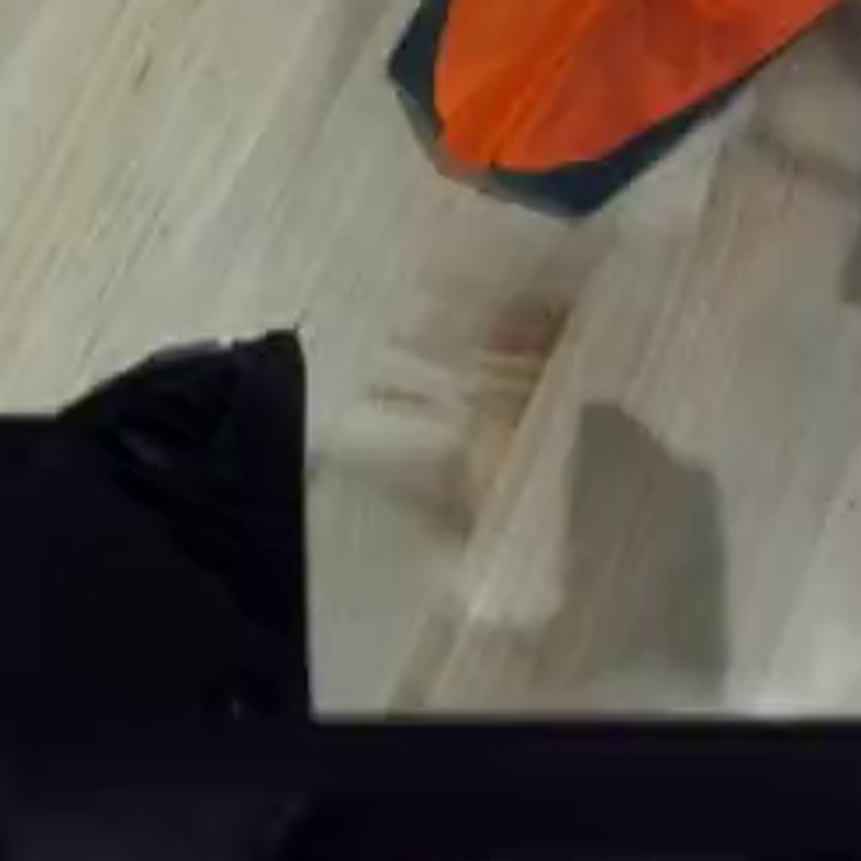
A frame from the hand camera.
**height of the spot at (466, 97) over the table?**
4.1cm

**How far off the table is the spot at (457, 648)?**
0.0cm

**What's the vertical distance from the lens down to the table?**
36.2cm

